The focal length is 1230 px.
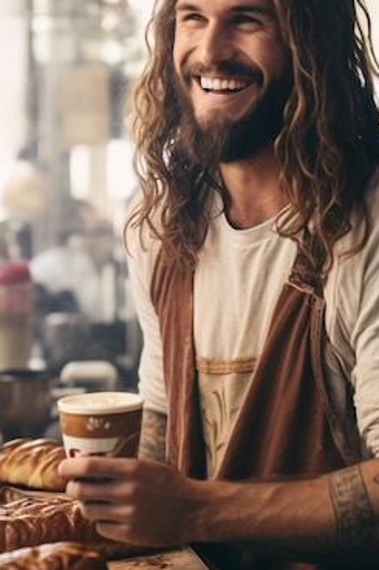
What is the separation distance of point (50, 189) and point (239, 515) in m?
3.89

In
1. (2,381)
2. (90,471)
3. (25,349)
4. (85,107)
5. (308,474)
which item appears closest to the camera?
(90,471)

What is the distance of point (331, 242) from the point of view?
1804 mm

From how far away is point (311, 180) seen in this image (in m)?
1.90

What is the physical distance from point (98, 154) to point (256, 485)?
3935 millimetres

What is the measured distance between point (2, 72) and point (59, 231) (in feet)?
2.99

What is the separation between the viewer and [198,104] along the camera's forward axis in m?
2.00

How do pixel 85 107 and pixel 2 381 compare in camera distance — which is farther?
pixel 85 107

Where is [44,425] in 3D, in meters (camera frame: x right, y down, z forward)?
(-0.33, 0.32, 2.81)

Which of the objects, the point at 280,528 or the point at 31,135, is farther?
the point at 31,135

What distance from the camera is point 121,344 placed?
4.50 metres

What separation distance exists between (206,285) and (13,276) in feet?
4.27

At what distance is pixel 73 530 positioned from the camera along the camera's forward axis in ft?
5.54

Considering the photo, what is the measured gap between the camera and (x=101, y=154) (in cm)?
548

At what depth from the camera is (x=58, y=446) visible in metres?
2.08

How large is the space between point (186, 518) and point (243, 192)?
64 cm

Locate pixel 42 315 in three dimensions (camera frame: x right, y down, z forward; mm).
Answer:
(-566, 116, 4776)

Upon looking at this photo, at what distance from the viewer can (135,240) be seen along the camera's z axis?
7.26 ft

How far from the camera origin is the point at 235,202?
6.84ft

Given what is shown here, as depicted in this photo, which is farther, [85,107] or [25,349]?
[85,107]

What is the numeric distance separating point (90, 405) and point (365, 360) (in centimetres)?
40

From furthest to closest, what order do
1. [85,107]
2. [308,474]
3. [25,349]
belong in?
[85,107] → [25,349] → [308,474]

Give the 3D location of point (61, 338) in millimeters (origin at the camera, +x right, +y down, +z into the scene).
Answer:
(-452, 188, 4370)
